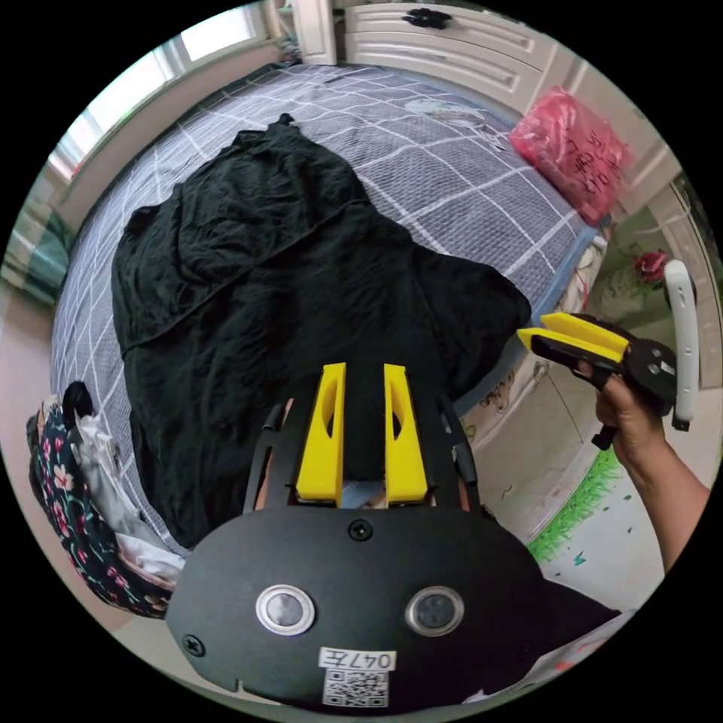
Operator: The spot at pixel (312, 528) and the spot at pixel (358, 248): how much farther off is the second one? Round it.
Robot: 0.20 m
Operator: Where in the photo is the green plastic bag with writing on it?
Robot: The plastic bag with writing is pinkish red rather than green, and it is at the upper right.
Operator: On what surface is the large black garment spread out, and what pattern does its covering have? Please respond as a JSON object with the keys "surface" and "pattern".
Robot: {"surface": "bed", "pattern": "white grid lines on grey"}
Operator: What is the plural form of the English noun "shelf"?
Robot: Shelves
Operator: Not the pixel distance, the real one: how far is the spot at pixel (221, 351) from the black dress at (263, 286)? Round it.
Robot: 0.10 m
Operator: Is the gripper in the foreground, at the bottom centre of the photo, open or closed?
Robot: It is open.
